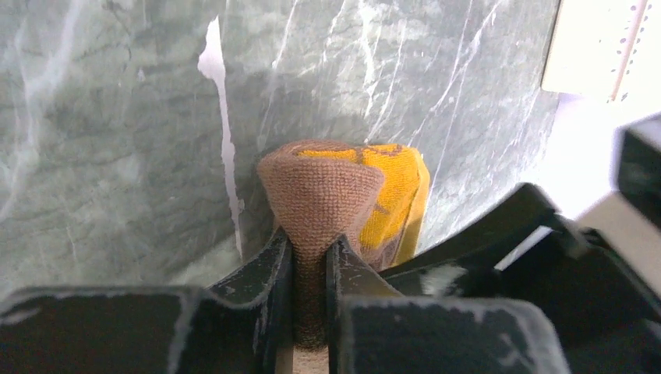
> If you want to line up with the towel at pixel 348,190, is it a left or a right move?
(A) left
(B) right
(B)
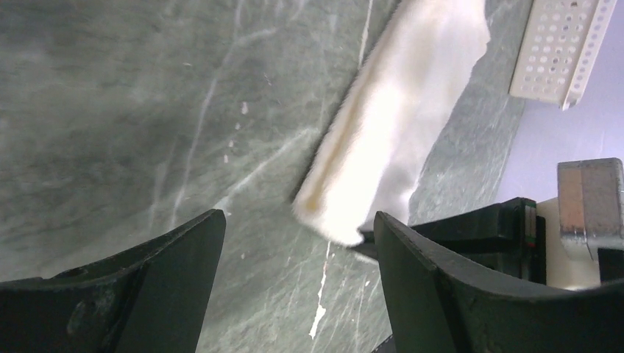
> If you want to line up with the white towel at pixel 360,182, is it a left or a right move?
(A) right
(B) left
(A)
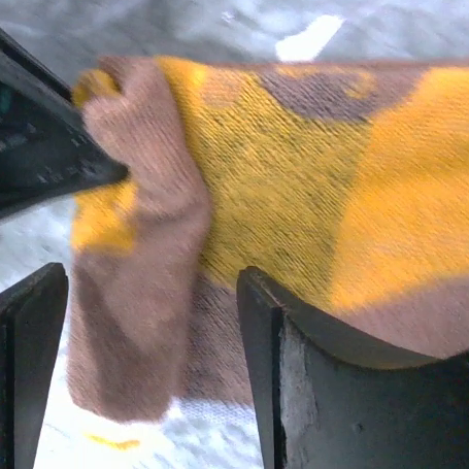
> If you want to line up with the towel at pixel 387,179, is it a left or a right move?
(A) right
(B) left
(A)
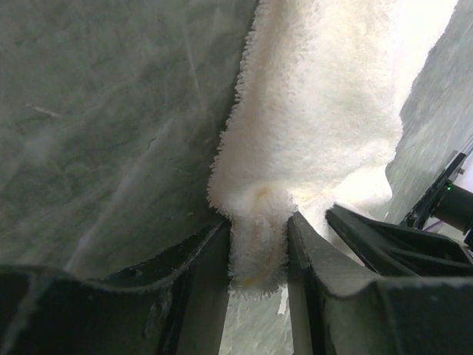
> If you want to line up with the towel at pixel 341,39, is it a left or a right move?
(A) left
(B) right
(B)
